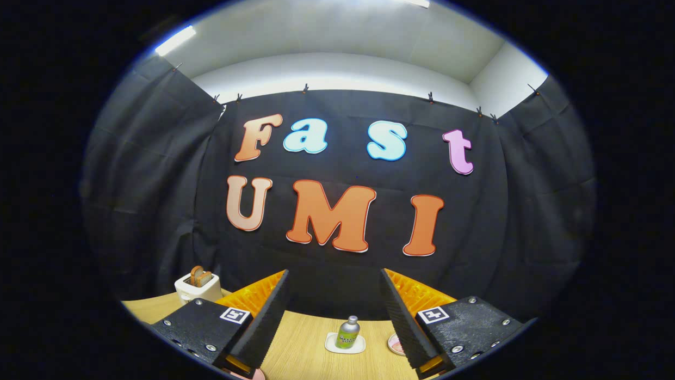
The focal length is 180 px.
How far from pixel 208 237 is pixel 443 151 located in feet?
4.668

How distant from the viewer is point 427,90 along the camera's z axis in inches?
34.93

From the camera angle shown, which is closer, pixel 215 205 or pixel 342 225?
pixel 342 225

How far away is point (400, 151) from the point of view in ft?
2.593

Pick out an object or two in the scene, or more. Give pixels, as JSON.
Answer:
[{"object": "pink plate", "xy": [395, 345]}]

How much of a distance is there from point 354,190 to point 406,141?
0.379 metres

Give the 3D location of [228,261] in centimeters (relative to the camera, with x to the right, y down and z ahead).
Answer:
(-63.4, 45.9, 81.0)

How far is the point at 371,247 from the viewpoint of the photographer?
726 mm

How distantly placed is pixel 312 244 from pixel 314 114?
30.40 inches

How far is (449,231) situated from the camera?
69.1 cm

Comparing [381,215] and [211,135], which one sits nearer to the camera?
[381,215]

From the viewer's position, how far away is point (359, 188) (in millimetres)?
776

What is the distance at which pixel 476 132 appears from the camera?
2.479 ft

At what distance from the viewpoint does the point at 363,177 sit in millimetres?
788

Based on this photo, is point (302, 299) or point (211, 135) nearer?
point (302, 299)

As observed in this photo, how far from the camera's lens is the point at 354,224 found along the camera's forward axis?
0.749 metres

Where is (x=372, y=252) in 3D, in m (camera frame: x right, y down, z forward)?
(0.154, 0.309, 0.720)

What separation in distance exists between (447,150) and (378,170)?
39.2 centimetres
